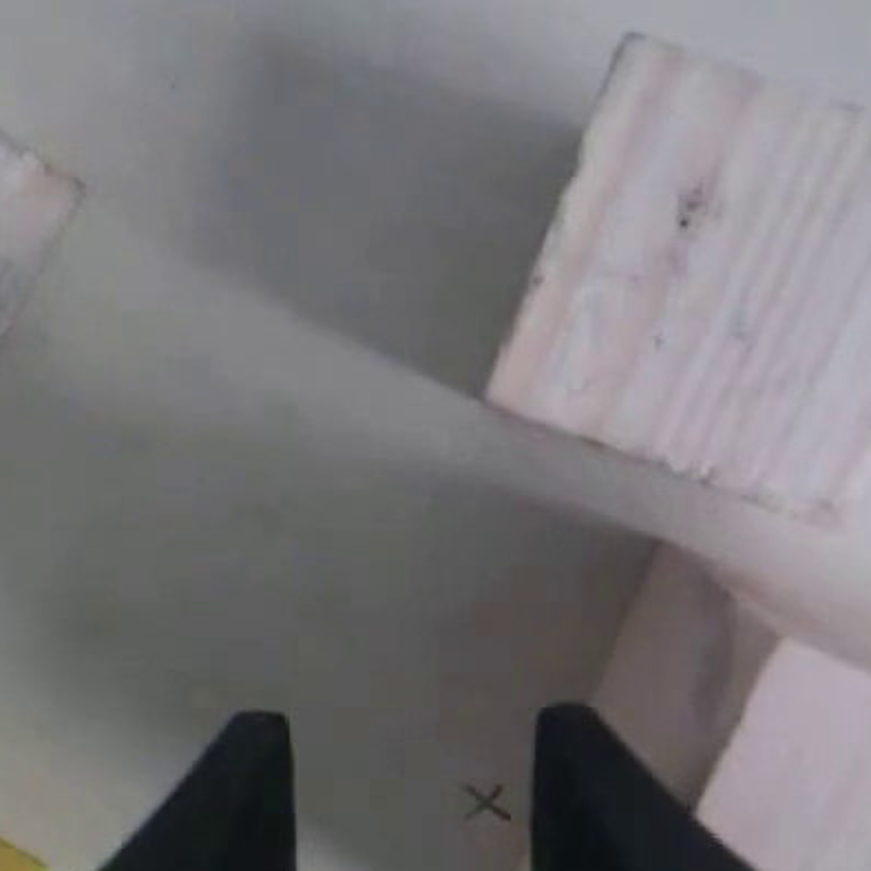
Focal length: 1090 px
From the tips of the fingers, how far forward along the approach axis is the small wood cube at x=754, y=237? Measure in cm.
roughly 3.7 centimeters
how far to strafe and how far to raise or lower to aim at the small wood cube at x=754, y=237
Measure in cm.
right 4.3 centimeters / up 5.5 centimeters
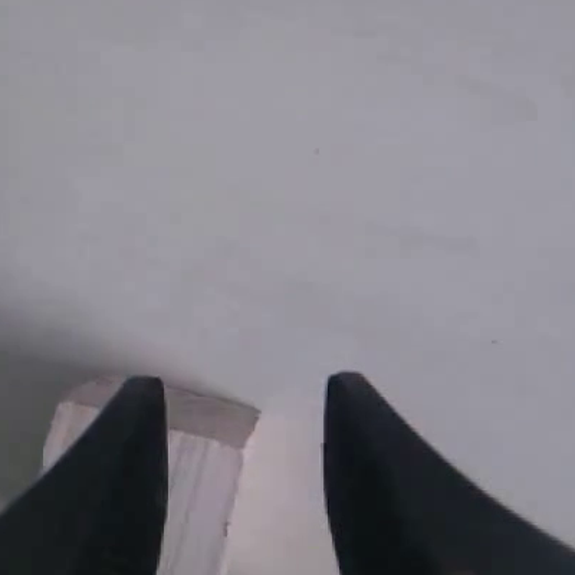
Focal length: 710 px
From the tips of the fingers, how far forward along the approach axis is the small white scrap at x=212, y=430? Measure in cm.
roughly 5.1 centimeters
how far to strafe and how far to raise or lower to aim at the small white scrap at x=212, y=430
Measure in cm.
left 0.7 centimeters / down 3.7 centimeters
